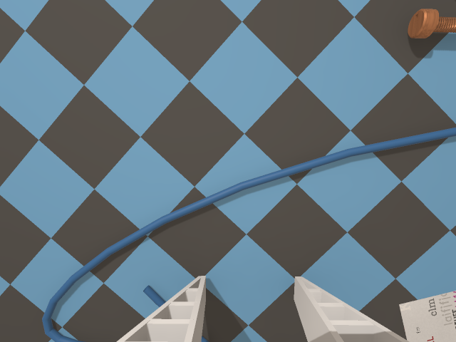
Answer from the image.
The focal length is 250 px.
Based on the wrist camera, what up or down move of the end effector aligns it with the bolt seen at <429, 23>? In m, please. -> Offset is 0.106m up.
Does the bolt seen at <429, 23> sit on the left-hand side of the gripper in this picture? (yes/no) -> no
